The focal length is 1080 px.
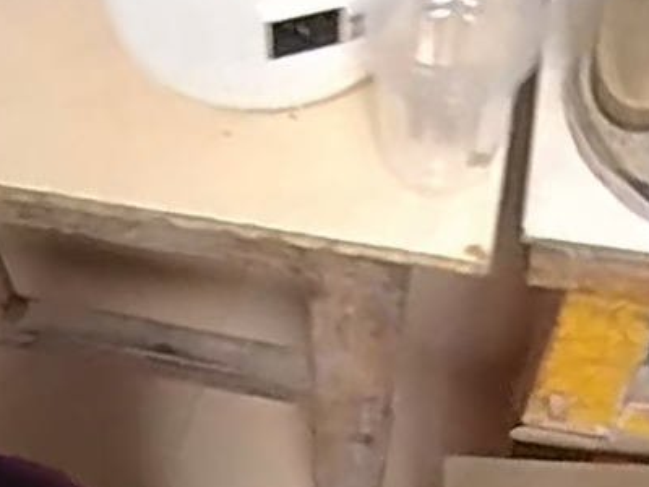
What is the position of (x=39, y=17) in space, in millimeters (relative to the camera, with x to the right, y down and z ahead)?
(-146, -117, 543)

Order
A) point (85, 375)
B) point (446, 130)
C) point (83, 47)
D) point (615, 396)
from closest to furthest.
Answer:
point (446, 130) < point (83, 47) < point (615, 396) < point (85, 375)

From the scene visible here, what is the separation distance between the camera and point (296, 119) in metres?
0.516

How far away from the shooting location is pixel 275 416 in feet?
3.079

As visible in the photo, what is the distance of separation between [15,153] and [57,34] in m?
0.068

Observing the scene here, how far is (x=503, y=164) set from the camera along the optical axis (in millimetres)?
481

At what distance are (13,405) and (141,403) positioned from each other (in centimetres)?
11.1

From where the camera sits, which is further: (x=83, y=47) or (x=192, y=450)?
(x=192, y=450)

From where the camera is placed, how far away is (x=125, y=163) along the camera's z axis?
496 mm

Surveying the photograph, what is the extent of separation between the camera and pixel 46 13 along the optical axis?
1.784 ft

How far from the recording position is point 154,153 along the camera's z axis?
0.494 metres

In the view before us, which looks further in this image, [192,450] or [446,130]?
[192,450]

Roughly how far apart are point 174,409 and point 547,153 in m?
0.455

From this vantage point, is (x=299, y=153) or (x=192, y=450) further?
(x=192, y=450)

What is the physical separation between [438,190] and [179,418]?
0.516 metres

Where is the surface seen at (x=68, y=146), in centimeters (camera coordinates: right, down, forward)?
(-12.2, -4.6, 50.7)

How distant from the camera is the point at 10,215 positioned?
0.560m

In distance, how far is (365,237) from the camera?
47.4 cm

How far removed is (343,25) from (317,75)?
0.041m

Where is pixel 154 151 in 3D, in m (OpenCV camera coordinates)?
(-0.078, -0.042, 0.495)

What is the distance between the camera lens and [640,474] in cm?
64.3

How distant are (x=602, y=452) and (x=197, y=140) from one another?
338mm

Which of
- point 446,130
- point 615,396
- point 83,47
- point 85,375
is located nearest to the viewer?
point 446,130
